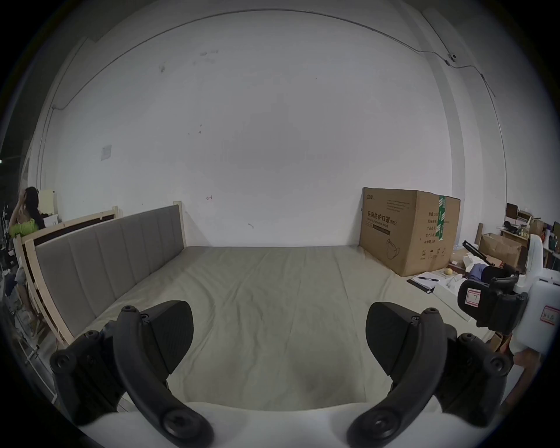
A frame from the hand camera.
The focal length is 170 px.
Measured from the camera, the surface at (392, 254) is 884 millimetres away.
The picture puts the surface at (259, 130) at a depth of 1133 millimetres.
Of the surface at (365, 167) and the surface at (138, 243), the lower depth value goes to the surface at (138, 243).
